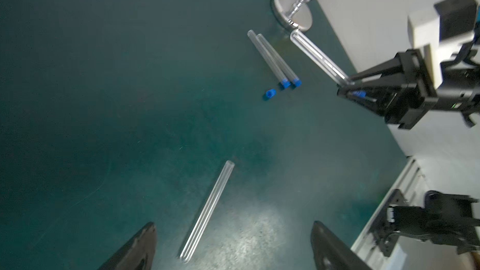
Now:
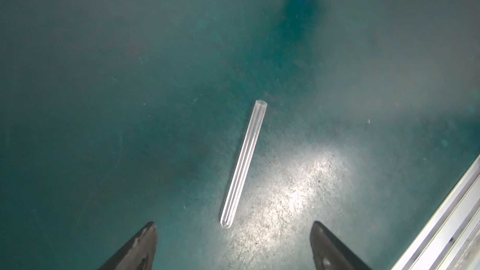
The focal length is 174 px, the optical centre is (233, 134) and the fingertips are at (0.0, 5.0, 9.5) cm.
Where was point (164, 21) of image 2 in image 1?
[171, 85]
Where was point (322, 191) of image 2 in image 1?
[262, 240]
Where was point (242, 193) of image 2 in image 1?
[203, 232]
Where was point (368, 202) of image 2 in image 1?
[292, 255]
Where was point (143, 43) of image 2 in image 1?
[150, 96]
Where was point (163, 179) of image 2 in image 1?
[137, 209]
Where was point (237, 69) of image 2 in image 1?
[216, 133]
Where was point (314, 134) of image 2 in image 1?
[262, 193]
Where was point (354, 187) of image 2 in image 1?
[285, 241]
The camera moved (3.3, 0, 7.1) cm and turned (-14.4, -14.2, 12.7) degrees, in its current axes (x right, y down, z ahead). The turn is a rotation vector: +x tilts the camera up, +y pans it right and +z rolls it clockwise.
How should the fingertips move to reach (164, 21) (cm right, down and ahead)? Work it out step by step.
In image 1: (171, 85)
Lens distortion: small
Corrected for the turn = (171, 85) rotated by (14.4, 14.2, -12.7) degrees = (199, 50)
Parallax in x = 199 - 164 = 35 px
Pixels from centre = 199 - 233 = -34 px
Depth = (focal length · move right - pixels from centre · move ahead) / parallax = (174 · 3.3 - (-34) · 7.1) / 35 = (574.2 - (-241.4)) / 35 = 815.6 / 35 = 23.3 cm
Right of the camera ≈ -9.2 cm
Down from the camera ≈ -14.2 cm
From the fingertips = (right, down, depth) - fingertips = (-9.2, -14.2, 23.3) - (0.0, 5.0, 9.5) = (-9.2, -19.2, 13.8) cm
Is that point where the fingertips would close? no
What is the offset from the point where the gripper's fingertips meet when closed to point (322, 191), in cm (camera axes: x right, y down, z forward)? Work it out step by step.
In image 1: (262, 240)
Lens distortion: small, but non-square pixels can throw off triangulation
Depth ≈ 23.3 cm
Right of the camera ≈ 12.0 cm
Down from the camera ≈ 7.1 cm
From the fingertips = (right, down, depth) - fingertips = (12.0, 7.1, 23.3) - (0.0, 5.0, 9.5) = (12.0, 2.1, 13.8) cm
Is that point where the fingertips would close? no
